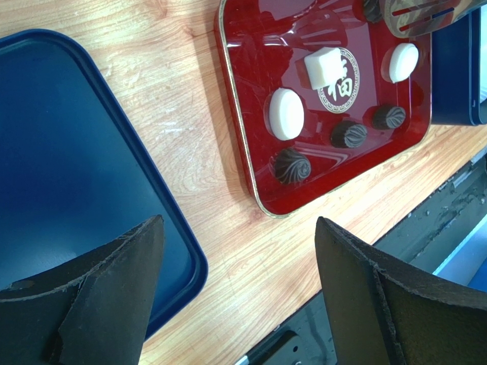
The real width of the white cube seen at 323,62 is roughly 2.8 centimetres.
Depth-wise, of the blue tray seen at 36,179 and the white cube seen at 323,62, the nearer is the blue tray.
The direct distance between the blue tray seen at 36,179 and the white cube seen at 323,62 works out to 21.1 centimetres.
